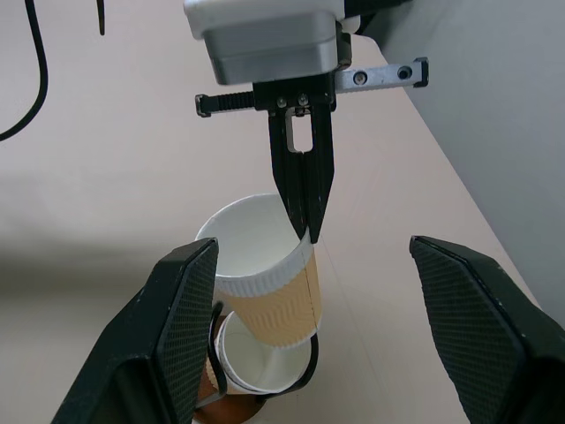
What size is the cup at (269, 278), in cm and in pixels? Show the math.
True span ≈ 10.9 cm
Endpoints: (238, 200), (296, 344)
Span in the image = √((296 - 238)² + (344 - 200)²) = 155 px
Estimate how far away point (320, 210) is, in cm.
17.9
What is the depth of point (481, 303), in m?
0.069
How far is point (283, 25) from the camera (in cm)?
9.7
